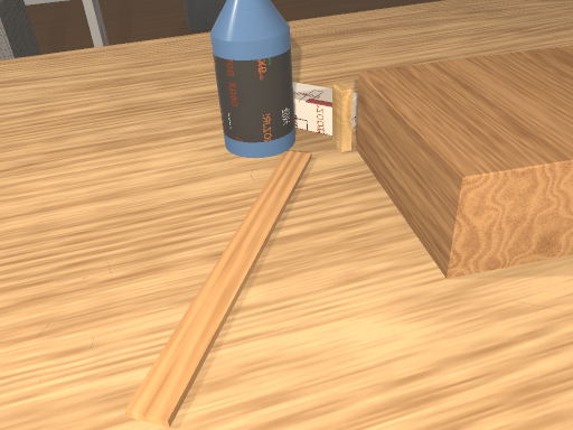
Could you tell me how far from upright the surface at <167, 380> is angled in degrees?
90
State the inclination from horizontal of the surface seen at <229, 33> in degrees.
56
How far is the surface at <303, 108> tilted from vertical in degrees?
1
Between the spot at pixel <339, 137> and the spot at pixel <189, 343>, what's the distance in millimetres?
238
